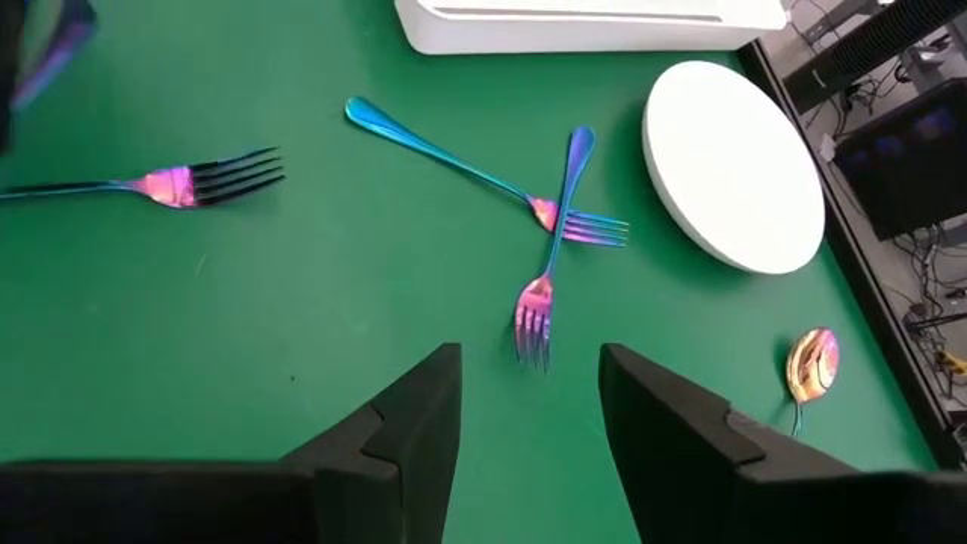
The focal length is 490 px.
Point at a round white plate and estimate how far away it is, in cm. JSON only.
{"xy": [735, 166], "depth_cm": 43.1}
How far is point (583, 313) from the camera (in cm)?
32.6
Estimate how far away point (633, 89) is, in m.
0.418
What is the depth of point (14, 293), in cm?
20.8
